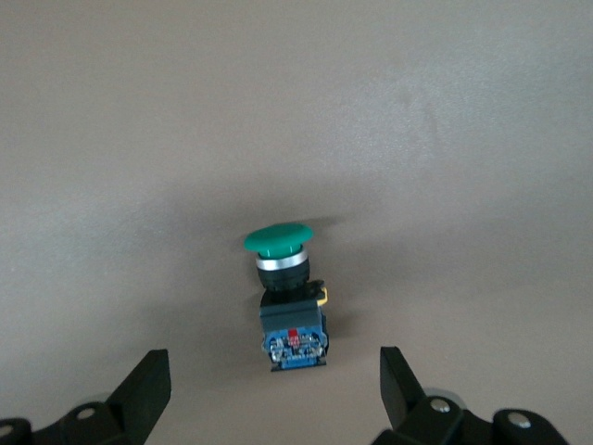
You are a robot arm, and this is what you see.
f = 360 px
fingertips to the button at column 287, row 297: 1.5in
